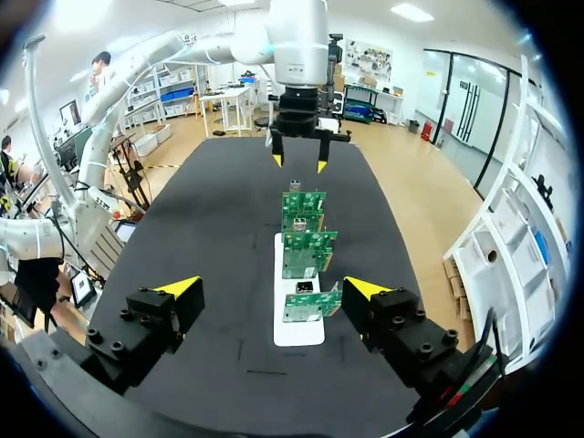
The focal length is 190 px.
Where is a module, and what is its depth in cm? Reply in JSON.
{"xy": [307, 250], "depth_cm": 25.3}
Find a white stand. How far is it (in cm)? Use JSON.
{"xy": [288, 333], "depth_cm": 25.8}
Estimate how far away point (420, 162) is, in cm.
226.9
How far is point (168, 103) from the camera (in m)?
3.43
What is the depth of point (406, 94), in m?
3.10
